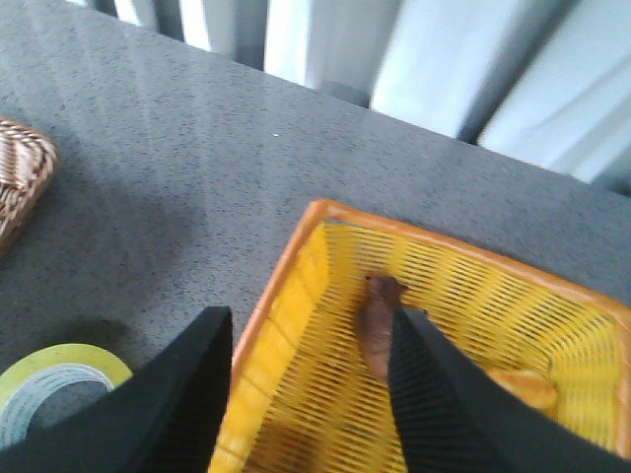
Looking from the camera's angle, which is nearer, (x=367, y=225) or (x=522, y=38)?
(x=367, y=225)

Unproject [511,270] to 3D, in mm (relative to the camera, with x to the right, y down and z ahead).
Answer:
(165, 38, 405)

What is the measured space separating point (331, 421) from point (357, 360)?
0.175 ft

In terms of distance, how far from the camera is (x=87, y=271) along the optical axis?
1.425 ft

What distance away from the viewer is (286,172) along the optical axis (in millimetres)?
507

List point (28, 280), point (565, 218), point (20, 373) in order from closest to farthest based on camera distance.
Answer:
1. point (20, 373)
2. point (28, 280)
3. point (565, 218)

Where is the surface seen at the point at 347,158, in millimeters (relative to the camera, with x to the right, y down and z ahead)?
(38, -72, 524)

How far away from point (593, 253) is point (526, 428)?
0.50 m

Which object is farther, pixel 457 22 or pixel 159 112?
pixel 159 112

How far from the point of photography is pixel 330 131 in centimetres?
53.9

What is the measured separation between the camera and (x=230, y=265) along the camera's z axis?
1.479 ft

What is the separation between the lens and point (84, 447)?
0.193ft

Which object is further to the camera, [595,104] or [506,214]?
[506,214]

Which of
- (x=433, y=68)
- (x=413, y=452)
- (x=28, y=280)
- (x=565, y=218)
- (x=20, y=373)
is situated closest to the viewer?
(x=413, y=452)

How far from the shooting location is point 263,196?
490 mm

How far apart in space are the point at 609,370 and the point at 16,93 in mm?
606

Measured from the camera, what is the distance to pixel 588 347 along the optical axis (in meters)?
0.41

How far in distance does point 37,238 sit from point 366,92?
0.38 metres

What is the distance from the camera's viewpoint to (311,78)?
1.840 feet

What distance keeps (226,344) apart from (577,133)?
1.605 ft

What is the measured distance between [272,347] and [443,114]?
313mm

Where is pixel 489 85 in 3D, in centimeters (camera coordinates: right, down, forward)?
(18.0, -14.2, 49.7)

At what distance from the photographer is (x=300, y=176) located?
1.660 feet
